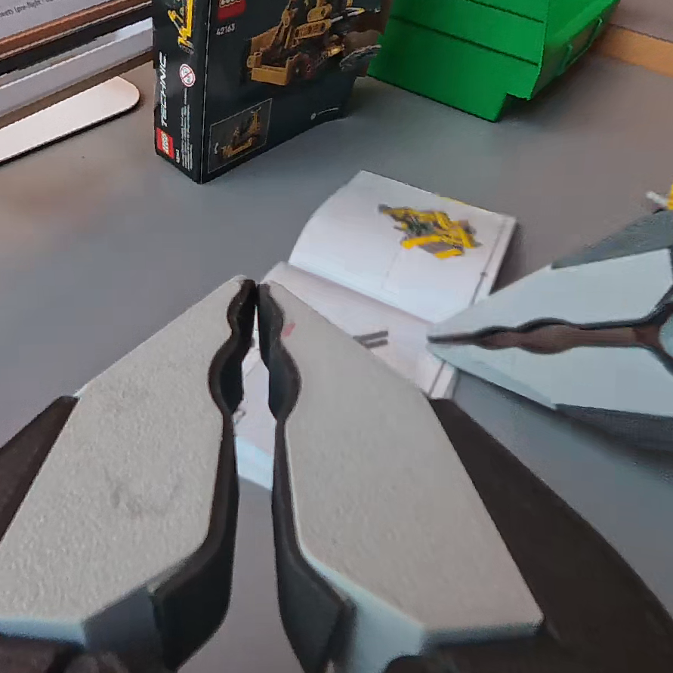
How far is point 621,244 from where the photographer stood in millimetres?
249

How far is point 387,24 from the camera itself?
0.471 metres

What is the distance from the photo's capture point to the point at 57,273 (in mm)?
295

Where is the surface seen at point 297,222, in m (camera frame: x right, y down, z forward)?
(-0.025, -0.067, 0.356)

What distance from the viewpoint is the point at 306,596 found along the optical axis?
7.1cm

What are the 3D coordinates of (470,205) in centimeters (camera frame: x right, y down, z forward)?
(7.9, -8.1, 39.0)

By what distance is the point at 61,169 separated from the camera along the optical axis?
1.169 feet

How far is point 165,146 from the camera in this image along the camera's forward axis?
1.206 feet

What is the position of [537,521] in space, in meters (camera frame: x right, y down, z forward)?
(0.024, 0.023, 0.079)

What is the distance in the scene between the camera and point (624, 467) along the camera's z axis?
274mm

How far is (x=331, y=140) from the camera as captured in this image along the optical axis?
42.7 cm

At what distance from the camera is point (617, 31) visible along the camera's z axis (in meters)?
0.590
